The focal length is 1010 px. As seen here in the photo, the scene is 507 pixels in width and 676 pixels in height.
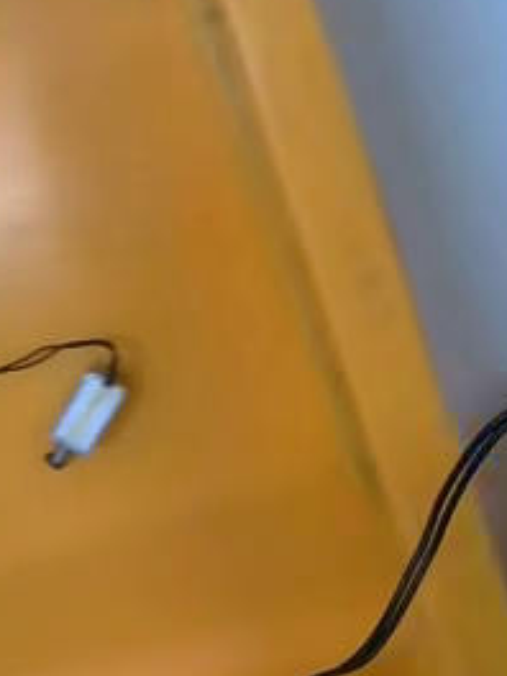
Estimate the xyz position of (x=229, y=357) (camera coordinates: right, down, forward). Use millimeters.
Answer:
(-6, 5, 261)

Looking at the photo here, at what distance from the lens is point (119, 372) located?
26.3 cm

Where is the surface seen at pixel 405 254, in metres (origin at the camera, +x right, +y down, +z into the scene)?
(0.039, -0.021, 0.256)

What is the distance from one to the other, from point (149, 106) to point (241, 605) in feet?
0.441

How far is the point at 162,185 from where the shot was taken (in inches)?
9.98

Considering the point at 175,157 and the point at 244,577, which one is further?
the point at 244,577

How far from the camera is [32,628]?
27.8 centimetres

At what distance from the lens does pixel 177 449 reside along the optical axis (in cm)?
26.7

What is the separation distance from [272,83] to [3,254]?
10.3cm

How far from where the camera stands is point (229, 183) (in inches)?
9.94

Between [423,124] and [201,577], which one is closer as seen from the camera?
[423,124]

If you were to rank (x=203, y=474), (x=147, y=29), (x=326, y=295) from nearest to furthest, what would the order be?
(x=326, y=295)
(x=147, y=29)
(x=203, y=474)

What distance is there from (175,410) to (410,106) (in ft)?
0.322

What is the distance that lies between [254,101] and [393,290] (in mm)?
44

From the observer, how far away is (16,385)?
0.265m

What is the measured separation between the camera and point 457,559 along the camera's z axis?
0.656ft

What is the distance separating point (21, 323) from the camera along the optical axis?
26.2cm
